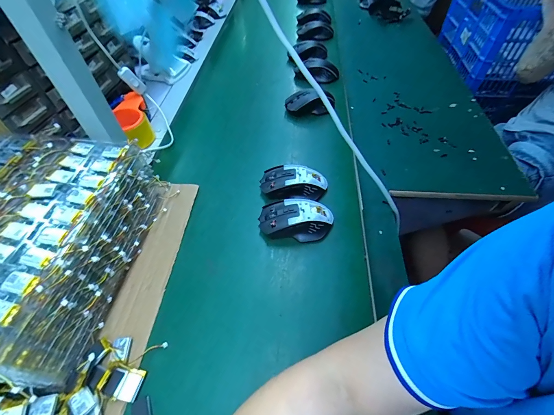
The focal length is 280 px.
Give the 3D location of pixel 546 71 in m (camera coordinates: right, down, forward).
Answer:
(0.649, -0.328, 0.679)

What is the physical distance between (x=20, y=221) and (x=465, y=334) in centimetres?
45.1

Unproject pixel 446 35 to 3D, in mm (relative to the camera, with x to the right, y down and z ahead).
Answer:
(661, -675, 1102)

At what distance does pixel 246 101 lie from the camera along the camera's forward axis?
71.6 centimetres

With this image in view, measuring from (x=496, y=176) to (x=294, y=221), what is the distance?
1.241ft

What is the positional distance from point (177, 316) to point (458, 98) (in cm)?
73.0

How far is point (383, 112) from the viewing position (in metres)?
0.640

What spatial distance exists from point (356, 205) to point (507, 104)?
957 millimetres

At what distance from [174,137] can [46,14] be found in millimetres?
306

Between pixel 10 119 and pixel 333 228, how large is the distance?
54.2cm

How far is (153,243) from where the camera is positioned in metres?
0.444

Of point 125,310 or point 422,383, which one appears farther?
point 125,310

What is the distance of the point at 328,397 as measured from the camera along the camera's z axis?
234mm

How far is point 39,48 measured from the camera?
1.173 feet

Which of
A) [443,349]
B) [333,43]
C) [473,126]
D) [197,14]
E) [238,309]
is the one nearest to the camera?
[443,349]

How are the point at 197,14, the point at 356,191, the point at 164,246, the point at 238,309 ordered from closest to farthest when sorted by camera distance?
the point at 238,309
the point at 164,246
the point at 356,191
the point at 197,14

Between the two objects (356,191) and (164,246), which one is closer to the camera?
(164,246)

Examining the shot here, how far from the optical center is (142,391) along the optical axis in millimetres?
320

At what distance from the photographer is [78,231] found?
32.0 centimetres

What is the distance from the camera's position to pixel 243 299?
0.385m

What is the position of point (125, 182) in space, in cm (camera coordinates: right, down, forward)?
(-21.3, -3.5, 39.5)

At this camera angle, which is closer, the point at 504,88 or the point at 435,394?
the point at 435,394

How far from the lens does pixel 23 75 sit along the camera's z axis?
46.1 cm
